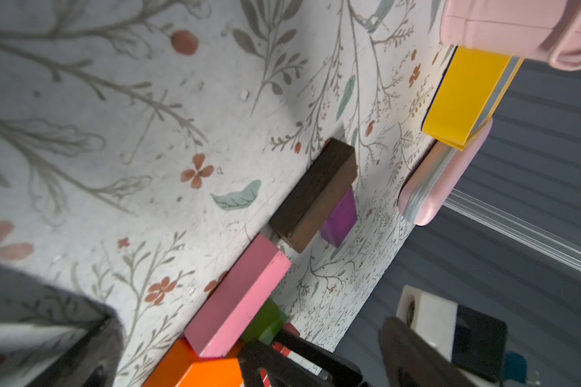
Query: Along the approach vector, what's the offset from the TCP to the purple block seen at (343, 218)?
Result: Approx. 92 mm.
Query: How far to the side of the end effector does the pink block seen at (215, 329) lie?
Result: My estimate is 18 mm to the left.
Query: Q: lateral offset of the orange bar seen at (189, 379) from the end effector's fingertips.
Result: Roughly 30 mm to the left.
